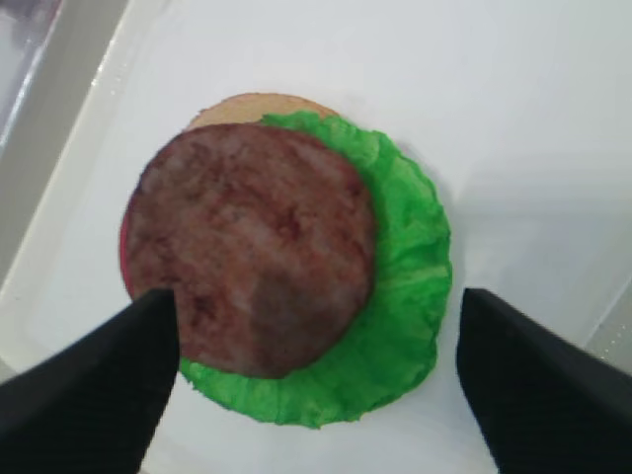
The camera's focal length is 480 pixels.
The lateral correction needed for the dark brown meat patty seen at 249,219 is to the left.
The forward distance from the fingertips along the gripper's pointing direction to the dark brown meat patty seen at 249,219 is 0.04 m.
